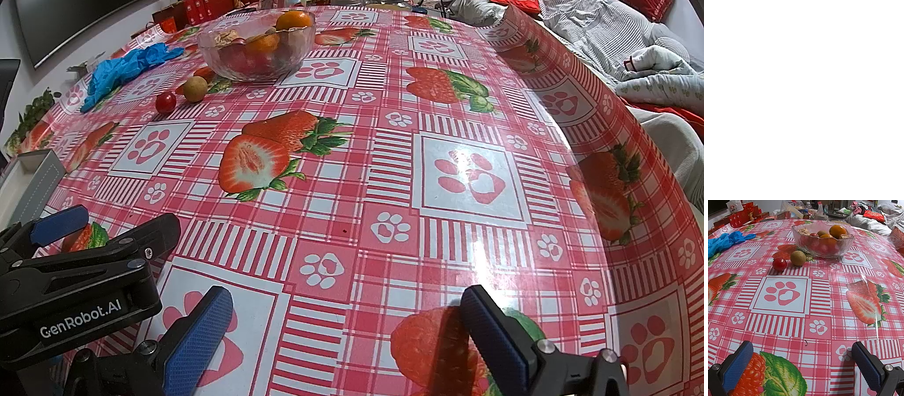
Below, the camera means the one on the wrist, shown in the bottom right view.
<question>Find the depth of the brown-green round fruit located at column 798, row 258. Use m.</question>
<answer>0.184 metres</answer>
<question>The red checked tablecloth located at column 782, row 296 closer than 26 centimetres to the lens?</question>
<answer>yes</answer>
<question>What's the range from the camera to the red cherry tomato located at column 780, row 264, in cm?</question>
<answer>17.6 centimetres</answer>
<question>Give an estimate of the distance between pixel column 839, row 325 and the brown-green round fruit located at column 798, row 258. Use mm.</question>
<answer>122 millimetres</answer>
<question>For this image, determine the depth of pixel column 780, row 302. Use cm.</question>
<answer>14.6 centimetres</answer>
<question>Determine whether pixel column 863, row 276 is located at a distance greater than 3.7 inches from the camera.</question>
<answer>yes</answer>
